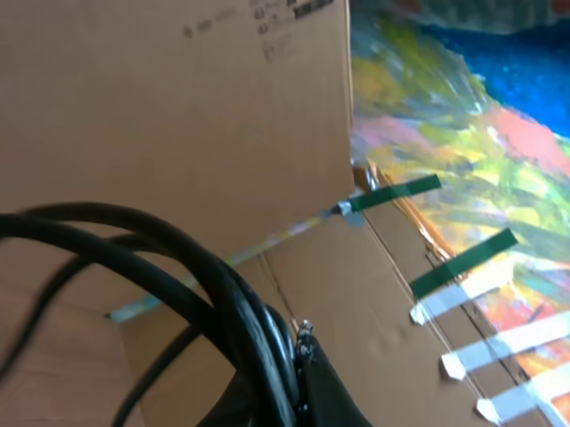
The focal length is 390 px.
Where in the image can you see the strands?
(209, 279)

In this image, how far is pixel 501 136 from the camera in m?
1.17

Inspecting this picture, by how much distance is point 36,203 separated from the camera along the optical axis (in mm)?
625

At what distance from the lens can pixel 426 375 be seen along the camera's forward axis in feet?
2.92

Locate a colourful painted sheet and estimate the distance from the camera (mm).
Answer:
(507, 178), 1105 mm

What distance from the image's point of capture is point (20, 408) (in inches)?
24.72

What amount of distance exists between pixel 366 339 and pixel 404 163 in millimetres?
550

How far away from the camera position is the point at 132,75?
0.54 metres

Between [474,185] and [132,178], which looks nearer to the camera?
[132,178]

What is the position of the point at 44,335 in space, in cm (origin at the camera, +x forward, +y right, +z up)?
(76.8, -47.6, -24.1)

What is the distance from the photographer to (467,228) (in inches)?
41.47

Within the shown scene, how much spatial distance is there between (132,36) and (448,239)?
2.946 feet

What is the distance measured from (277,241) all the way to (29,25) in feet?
2.60

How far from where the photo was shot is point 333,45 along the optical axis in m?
0.66

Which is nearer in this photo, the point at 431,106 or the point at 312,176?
the point at 312,176

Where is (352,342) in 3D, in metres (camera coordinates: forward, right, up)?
(0.952, 0.167, -0.320)

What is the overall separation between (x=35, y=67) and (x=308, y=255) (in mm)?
777

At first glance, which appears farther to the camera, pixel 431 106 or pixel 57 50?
pixel 431 106

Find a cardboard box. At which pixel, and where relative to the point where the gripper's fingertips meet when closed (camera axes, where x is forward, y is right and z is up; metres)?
[150,107], offset (0.493, -0.205, 0.195)

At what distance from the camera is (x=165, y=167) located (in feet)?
2.29
